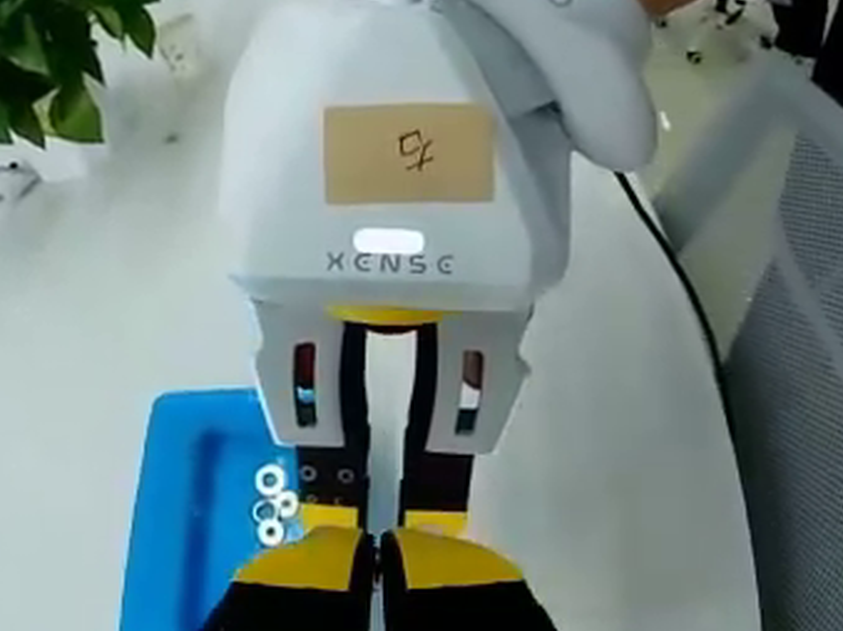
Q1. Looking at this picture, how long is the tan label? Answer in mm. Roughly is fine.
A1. Approx. 26 mm.

